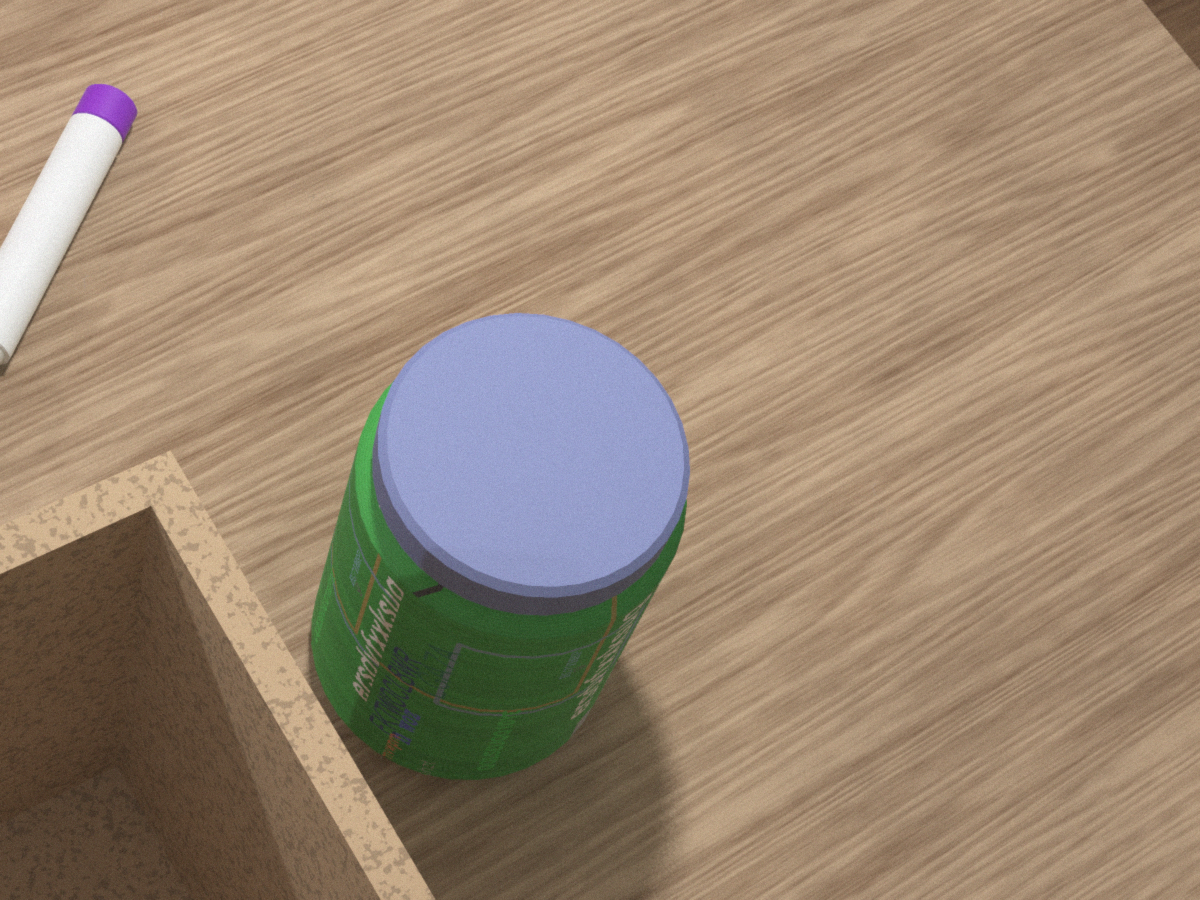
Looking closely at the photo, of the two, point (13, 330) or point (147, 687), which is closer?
point (147, 687)

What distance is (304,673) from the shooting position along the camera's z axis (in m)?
0.769

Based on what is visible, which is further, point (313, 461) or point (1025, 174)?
point (1025, 174)

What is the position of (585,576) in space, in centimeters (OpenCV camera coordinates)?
(-0.4, 3.1, 65.7)

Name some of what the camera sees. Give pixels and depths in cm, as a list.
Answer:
- jar (497, 544): 65.6 cm

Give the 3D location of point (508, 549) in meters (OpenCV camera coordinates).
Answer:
(-0.022, 0.024, 0.656)

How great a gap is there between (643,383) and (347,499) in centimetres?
8.2

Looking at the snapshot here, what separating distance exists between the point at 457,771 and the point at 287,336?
0.149m

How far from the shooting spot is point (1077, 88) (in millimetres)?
920

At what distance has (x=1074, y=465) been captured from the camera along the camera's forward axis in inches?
33.56

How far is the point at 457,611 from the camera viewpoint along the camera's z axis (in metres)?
0.666

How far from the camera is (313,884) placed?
611 millimetres

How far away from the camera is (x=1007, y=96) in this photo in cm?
91.3

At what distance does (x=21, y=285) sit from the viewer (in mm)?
788

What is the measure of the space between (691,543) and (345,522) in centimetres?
15.0

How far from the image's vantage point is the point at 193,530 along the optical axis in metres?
0.597

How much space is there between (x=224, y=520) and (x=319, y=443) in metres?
0.038

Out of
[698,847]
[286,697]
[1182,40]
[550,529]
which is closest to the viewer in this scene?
[286,697]
